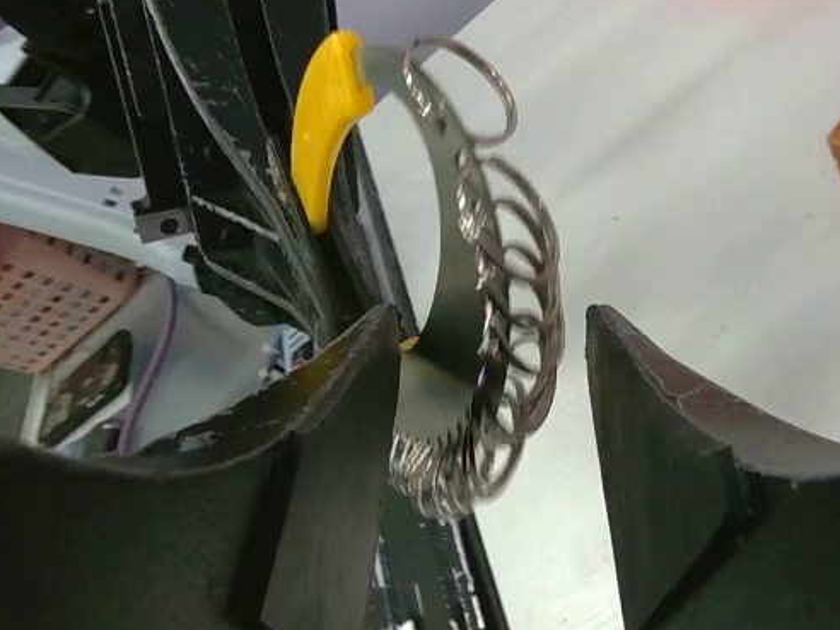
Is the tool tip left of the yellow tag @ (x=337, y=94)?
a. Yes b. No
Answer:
b. No
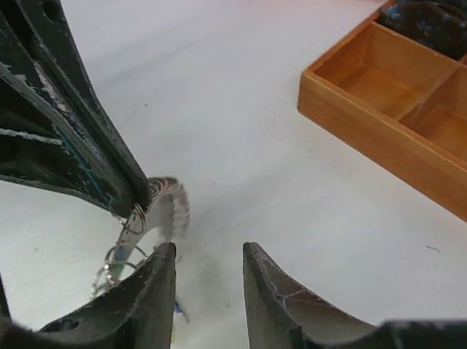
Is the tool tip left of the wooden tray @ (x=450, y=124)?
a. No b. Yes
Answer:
b. Yes
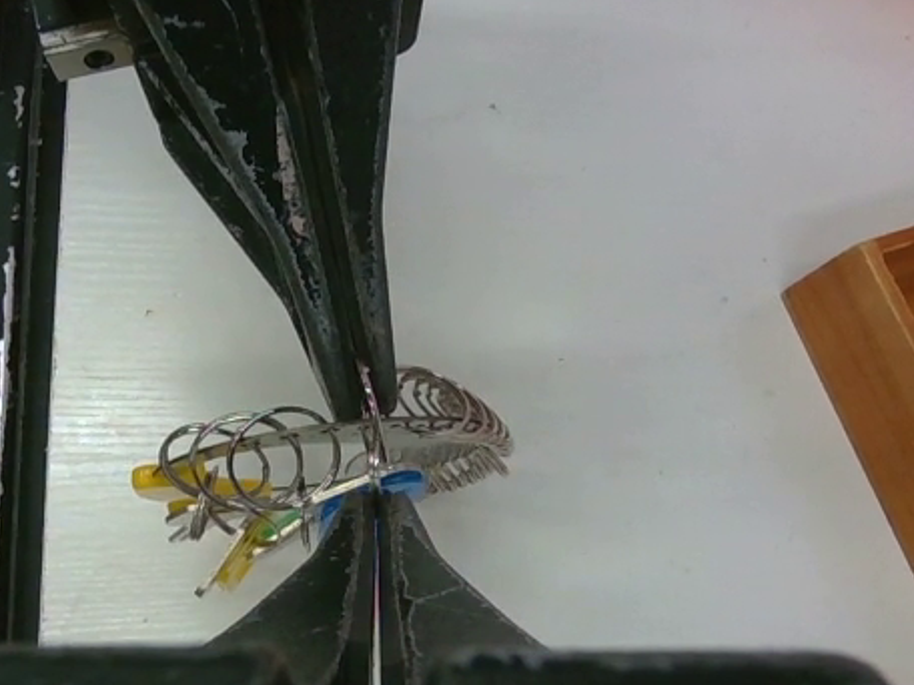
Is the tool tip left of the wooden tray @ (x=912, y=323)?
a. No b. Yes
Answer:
b. Yes
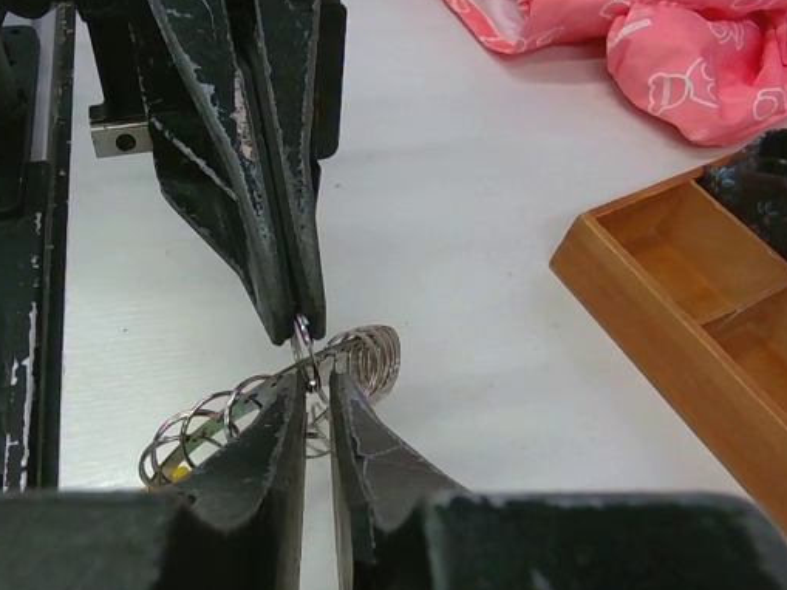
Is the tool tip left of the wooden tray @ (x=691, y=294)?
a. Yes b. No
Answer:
a. Yes
